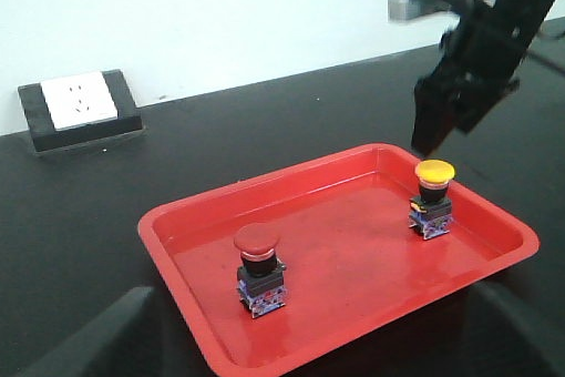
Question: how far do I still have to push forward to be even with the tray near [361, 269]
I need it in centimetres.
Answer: 36.2cm.

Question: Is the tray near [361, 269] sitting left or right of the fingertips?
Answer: Right.

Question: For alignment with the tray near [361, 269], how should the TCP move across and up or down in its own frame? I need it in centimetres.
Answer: 4.9cm to the right, 20.3cm down.

